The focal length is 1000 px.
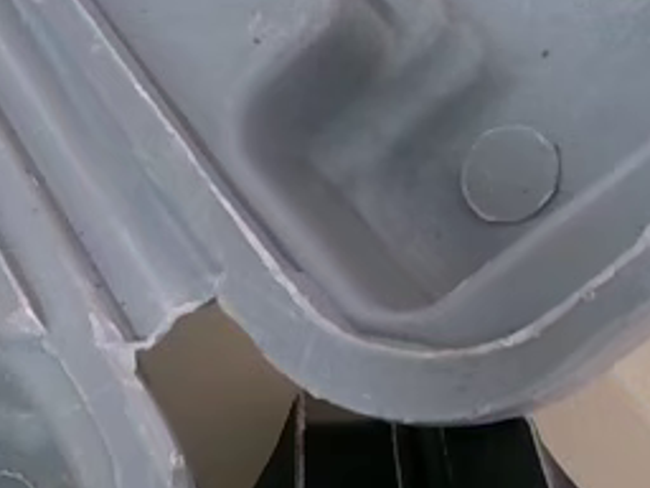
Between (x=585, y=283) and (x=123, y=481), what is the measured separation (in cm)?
3.3

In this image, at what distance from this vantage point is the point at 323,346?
0.065 m

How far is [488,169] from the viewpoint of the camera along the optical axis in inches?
3.03

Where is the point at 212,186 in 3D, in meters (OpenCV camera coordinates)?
(-0.008, -0.004, 0.073)

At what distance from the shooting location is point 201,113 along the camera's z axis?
7.8 cm

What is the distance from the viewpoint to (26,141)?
82 mm

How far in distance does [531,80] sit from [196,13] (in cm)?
2.7

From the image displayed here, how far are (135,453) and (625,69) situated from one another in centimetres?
4.5

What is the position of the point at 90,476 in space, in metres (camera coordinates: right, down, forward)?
(-0.016, 0.016, 0.067)

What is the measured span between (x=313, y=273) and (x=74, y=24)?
32mm

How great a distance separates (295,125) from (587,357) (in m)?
0.030

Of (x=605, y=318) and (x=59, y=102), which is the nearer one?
(x=605, y=318)

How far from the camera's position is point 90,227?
77 mm

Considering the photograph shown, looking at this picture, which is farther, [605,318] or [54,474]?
[54,474]

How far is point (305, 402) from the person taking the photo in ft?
0.269

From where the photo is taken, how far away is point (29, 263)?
75mm

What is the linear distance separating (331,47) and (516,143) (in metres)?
0.016

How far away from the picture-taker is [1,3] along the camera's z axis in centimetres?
8.8

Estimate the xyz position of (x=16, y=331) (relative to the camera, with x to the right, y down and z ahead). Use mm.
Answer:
(-23, 7, 73)

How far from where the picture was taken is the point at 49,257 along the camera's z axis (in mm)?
75
